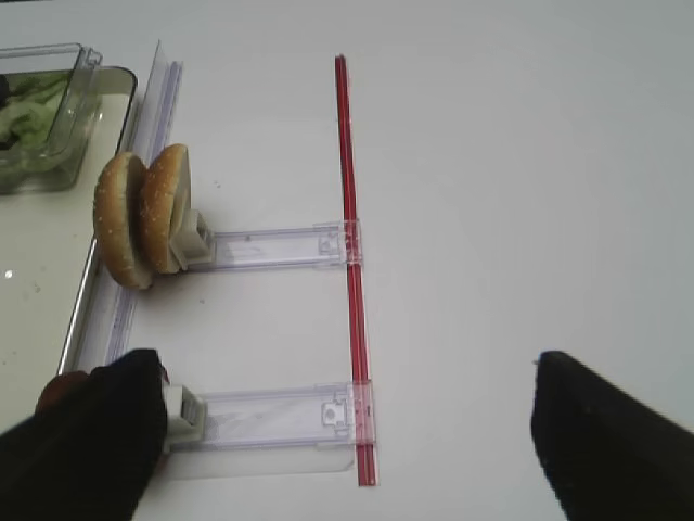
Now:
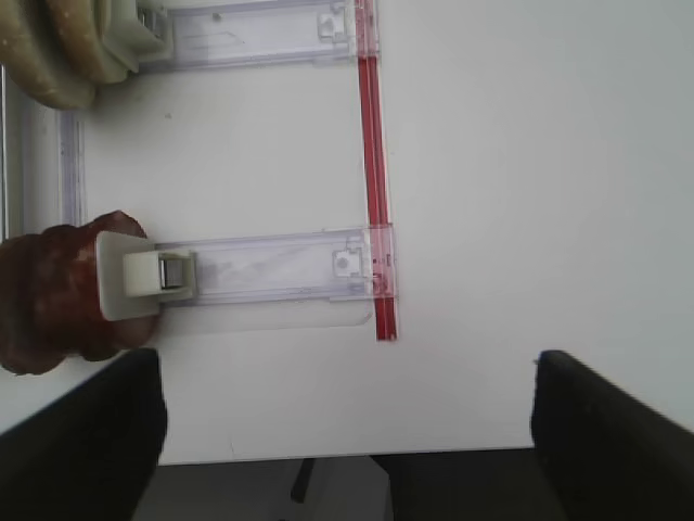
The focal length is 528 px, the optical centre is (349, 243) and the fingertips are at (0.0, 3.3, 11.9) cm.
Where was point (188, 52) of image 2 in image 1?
[224, 259]
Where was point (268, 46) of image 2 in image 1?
[282, 256]
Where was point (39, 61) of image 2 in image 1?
[129, 245]
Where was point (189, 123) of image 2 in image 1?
[217, 306]
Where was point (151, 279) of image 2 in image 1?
[174, 404]
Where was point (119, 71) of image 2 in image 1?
[174, 266]
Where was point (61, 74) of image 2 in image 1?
[137, 259]
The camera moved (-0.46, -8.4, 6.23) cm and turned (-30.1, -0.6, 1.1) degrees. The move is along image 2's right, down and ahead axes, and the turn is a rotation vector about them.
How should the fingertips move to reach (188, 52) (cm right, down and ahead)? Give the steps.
Match in image 1: (224, 259)
Lens distortion: small
With the camera's turn undone = (224, 259) rotated by (30.1, 0.6, -1.1) degrees = (211, -39)
Shift in y = -39 - 52 = -91 px
Pixels from centre = -39 - 243 = -282 px
Depth = (focal length · move down - pixels from centre · move ahead) / shift = (528 · (-8.4) - (-282) · 6.23) / (-91) = (-4435.2 - (-1756.86)) / (-91) = -2678.34 / (-91) = 29.4 cm
Right of the camera = (x - centre x) · depth / focal length = (188 - 349) · 29.4 / 528 = -9.0 cm
Down from the camera = (y - centre y) · depth / focal length = (52 - 243) · 29.4 / 528 = -10.6 cm
From the fingertips = (right, down, depth) - fingertips = (-9.0, -10.6, 29.4) - (0.0, 3.3, 11.9) = (-9.0, -13.9, 17.5) cm
Between the fingers? no
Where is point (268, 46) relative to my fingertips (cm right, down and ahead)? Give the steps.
Match in image 1: (282, 256)
Lens distortion: small
With the camera's turn undone = (282, 256) rotated by (30.1, 0.6, -1.1) degrees = (276, -44)
Shift in y = -44 - 46 = -90 px
Pixels from centre = -44 - 243 = -287 px
Depth = (focal length · move down - pixels from centre · move ahead) / shift = (528 · (-8.4) - (-287) · 6.23) / (-90) = (-4435.2 - (-1788.01)) / (-90) = -2647.19 / (-90) = 29.4 cm
Right of the camera = (x - centre x) · depth / focal length = (268 - 349) · 29.4 / 528 = -4.5 cm
Down from the camera = (y - centre y) · depth / focal length = (46 - 243) · 29.4 / 528 = -11.0 cm
From the fingertips = (right, down, depth) - fingertips = (-4.5, -11.0, 29.4) - (0.0, 3.3, 11.9) = (-4.5, -14.3, 17.5) cm
Between the fingers? no
